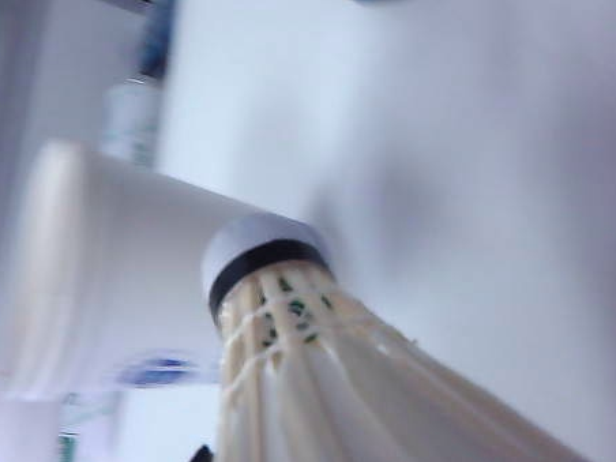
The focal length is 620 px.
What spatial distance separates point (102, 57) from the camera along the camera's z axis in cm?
63.2

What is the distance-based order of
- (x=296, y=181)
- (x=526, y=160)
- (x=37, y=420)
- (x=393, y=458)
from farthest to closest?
(x=37, y=420)
(x=296, y=181)
(x=526, y=160)
(x=393, y=458)

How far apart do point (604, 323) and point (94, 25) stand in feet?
2.040

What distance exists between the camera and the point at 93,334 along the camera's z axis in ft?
0.504

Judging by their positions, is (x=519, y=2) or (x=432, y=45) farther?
(x=432, y=45)

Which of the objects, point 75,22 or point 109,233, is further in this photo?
point 75,22

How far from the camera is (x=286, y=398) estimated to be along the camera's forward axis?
0.252 feet

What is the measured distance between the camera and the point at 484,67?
0.550 feet

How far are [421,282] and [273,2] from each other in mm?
188

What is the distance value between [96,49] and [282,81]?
1.391 feet

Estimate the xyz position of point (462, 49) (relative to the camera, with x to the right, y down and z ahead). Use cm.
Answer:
(4.4, -5.1, 17.6)

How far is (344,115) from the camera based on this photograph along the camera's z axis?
22.7cm

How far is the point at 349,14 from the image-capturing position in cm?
23.5

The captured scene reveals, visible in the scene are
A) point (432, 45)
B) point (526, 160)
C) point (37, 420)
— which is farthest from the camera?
point (37, 420)

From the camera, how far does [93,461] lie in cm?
45.9

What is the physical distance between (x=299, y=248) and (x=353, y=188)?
9.8 cm

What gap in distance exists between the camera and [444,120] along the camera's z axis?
0.584ft

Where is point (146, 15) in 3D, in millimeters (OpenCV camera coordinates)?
(-175, -233, 661)

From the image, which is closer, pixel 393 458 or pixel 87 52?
pixel 393 458

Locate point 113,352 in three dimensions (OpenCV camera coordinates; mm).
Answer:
(-50, 31, 160)

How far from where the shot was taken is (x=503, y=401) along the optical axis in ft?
0.481

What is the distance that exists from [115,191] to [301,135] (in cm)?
10.9
